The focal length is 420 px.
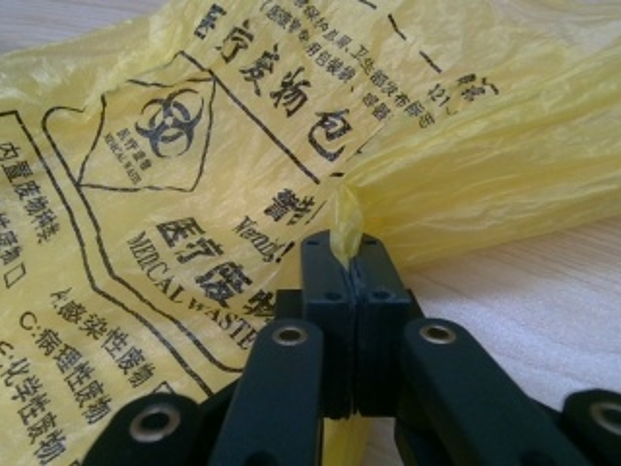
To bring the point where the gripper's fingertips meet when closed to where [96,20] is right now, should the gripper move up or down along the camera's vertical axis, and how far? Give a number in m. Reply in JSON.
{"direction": "up", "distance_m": 0.125}

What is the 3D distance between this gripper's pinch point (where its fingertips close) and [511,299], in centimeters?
5.5

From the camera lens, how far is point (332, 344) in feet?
0.25

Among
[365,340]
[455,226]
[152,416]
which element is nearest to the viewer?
[152,416]

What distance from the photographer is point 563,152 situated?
0.341ft

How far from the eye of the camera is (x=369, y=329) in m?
0.08

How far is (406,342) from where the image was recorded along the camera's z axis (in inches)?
2.73

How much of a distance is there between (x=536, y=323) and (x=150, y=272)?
115 millimetres

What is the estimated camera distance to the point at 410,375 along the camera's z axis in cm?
6.7

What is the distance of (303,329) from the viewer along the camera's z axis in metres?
0.07

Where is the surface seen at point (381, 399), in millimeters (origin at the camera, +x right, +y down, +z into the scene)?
(13, 31, 79)

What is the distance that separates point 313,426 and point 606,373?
3.80 inches

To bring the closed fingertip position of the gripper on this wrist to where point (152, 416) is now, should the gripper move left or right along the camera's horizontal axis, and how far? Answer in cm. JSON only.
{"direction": "left", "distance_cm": 2.8}

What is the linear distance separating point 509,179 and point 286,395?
8.2 centimetres

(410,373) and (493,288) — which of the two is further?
(493,288)

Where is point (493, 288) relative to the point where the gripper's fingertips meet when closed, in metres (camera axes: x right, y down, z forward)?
(0.047, 0.010, 0.011)

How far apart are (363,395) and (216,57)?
0.15m

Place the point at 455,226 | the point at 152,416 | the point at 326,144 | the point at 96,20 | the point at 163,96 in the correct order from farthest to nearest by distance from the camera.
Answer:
the point at 96,20 > the point at 163,96 > the point at 326,144 > the point at 455,226 > the point at 152,416

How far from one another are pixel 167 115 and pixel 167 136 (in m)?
0.01

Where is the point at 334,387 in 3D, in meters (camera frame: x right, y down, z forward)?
(0.004, 0.029, 0.078)

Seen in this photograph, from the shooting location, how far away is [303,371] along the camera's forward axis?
0.198 feet

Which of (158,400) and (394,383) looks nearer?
(158,400)

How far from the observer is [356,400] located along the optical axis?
0.08 meters

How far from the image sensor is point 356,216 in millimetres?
100

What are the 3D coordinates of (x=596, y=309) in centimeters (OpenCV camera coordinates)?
(8.0, 2.1, 11.9)

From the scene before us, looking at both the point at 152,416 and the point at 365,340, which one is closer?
the point at 152,416

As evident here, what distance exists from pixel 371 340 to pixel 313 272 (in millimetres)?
18
